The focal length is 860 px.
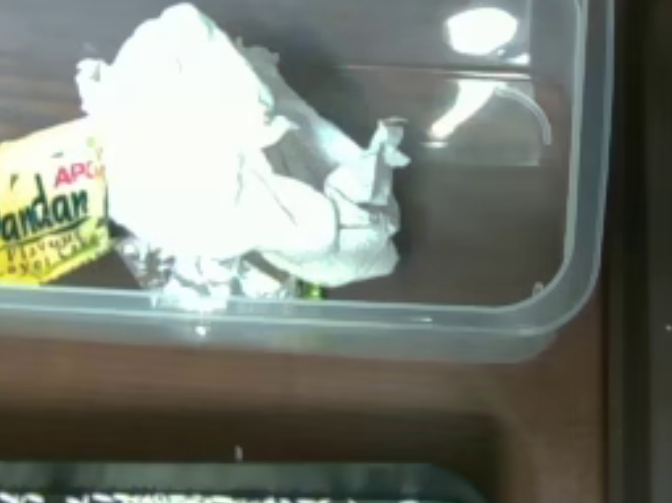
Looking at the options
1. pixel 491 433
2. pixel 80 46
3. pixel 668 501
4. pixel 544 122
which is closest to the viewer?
pixel 668 501

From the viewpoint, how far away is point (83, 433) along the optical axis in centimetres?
32.6

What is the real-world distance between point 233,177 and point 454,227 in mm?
86

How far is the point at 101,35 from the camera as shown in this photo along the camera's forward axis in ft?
1.169

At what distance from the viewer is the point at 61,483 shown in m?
0.318

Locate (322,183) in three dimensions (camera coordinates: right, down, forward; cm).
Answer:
(-0.3, -2.1, 26.9)

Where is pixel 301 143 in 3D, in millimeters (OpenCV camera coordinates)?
(-9, -33, 268)

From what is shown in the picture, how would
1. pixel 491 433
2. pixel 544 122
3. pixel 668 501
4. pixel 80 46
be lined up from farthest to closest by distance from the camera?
pixel 80 46 → pixel 544 122 → pixel 491 433 → pixel 668 501

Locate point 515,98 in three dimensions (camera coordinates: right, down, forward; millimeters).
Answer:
(68, -58, 319)

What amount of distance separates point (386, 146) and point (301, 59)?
0.096 metres

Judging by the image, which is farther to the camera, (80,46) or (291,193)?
(80,46)

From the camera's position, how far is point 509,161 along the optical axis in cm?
31.2

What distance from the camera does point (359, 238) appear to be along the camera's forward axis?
274mm

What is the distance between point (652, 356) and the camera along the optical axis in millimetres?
277

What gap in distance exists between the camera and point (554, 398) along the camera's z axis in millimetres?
284

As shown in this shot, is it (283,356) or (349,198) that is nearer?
(349,198)

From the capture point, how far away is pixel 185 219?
0.909 ft

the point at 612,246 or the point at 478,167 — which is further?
the point at 478,167

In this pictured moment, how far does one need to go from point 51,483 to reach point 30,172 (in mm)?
111

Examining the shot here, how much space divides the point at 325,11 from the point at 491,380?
0.143 meters

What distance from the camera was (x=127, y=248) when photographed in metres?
0.322

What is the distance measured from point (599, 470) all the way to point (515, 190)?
0.340 ft

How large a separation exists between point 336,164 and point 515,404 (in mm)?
100
